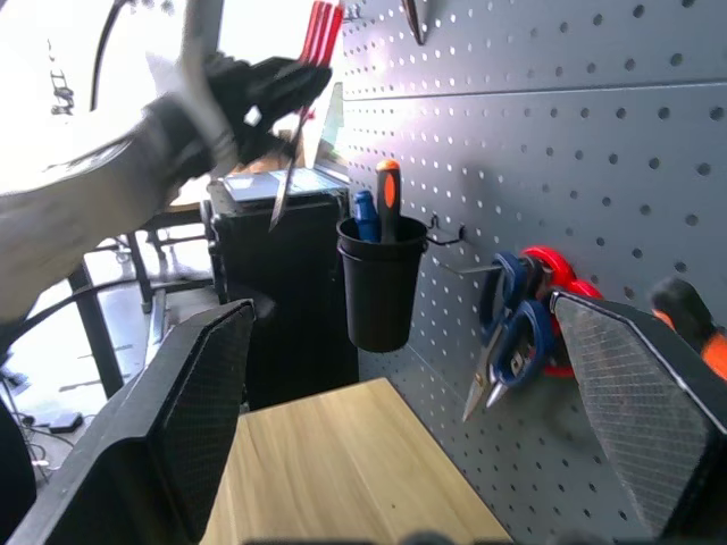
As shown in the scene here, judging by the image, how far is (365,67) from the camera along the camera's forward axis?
1.749 ft

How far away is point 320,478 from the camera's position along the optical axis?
48.6cm

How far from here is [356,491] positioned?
0.468 metres

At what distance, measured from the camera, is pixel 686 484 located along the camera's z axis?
0.212 ft

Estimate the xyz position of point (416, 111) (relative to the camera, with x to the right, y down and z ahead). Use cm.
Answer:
(5.5, -16.0, 43.7)

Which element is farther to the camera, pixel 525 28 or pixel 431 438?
pixel 431 438

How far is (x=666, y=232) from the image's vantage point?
0.223 metres

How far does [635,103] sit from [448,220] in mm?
197

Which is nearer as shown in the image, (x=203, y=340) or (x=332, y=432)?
(x=203, y=340)

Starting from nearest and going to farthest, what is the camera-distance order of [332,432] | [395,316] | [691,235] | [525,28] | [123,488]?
[123,488]
[691,235]
[525,28]
[395,316]
[332,432]

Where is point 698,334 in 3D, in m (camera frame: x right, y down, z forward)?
(0.130, 0.023, 0.170)

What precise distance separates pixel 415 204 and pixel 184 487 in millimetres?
424

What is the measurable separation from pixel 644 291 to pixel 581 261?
4.4 centimetres

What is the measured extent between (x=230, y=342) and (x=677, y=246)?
8.89 inches

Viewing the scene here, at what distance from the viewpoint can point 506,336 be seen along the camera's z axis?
1.057ft

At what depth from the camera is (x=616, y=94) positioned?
23.7 centimetres

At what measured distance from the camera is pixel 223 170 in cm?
28.4

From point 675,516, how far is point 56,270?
10.26 inches

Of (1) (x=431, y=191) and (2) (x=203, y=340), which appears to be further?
(1) (x=431, y=191)

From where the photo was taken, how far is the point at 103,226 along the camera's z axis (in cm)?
23.5

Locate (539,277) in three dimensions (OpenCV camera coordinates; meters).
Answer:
(0.116, 0.002, 0.289)

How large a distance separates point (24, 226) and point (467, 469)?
1.437 feet

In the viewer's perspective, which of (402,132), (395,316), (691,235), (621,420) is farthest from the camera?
(402,132)
